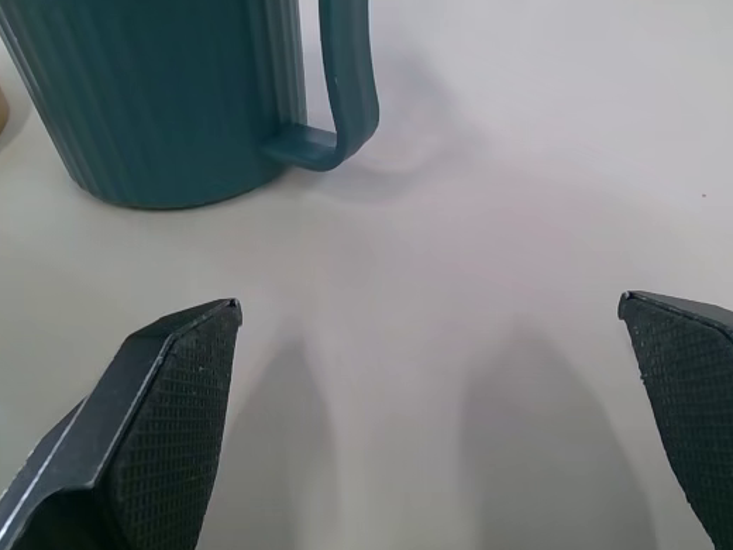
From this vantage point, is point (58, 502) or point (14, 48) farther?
point (14, 48)

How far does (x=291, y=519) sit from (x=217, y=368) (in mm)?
31

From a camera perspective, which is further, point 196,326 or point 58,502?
point 196,326

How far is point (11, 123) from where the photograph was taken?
0.199 metres

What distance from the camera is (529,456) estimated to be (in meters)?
0.103

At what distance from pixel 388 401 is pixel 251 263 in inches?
2.16

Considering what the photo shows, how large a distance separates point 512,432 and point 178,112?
0.360 ft

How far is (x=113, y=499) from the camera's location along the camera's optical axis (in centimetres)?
5.7

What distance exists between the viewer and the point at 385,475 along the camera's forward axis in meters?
0.102

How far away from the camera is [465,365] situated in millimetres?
119

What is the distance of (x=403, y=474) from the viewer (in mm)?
102

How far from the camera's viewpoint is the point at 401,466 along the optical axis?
0.103m

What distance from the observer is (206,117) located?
145 millimetres

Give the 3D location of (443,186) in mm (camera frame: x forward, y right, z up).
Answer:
(167, 23, 26)

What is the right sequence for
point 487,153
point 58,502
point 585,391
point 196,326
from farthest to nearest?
1. point 487,153
2. point 585,391
3. point 196,326
4. point 58,502

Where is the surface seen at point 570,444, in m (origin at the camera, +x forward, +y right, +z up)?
(0.104, 0.039, -0.032)

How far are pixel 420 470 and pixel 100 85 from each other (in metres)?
0.113

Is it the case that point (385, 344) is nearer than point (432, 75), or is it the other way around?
point (385, 344)

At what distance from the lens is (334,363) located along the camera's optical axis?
0.120 meters

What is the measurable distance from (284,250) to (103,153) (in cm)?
5.4

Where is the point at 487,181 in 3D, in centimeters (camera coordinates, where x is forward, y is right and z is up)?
(16.8, 3.6, 2.8)

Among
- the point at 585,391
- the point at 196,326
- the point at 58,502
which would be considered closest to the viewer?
the point at 58,502

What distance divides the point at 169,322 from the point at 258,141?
8.7 cm
